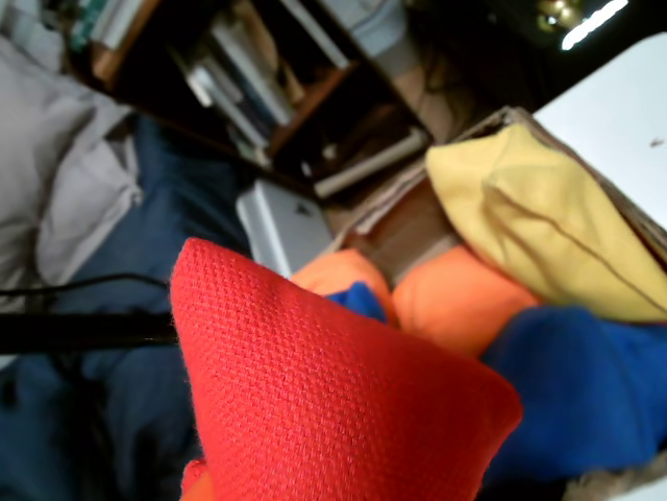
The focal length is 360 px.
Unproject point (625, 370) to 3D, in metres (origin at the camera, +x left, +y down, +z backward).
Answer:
(-0.099, 0.039, -0.121)

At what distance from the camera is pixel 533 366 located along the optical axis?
12.8 centimetres

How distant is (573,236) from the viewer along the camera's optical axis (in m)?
0.125

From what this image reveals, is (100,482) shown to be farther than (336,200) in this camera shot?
No

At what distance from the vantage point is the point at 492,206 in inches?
5.27

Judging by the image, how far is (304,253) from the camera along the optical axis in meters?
0.773

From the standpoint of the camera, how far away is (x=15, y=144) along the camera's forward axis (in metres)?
0.674

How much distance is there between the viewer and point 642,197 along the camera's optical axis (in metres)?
0.188

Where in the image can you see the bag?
(334,397)

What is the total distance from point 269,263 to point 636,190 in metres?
0.584

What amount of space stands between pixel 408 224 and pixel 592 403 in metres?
0.130

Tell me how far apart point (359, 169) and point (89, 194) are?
21.10 inches

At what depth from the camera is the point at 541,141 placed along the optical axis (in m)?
0.143

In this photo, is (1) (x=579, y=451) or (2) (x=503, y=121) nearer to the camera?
(1) (x=579, y=451)

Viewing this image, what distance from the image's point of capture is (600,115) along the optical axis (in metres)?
0.203

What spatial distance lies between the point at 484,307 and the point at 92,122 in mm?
846

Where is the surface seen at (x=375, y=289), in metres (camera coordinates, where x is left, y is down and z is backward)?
(-0.022, 0.017, -0.180)

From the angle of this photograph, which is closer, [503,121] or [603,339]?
[603,339]
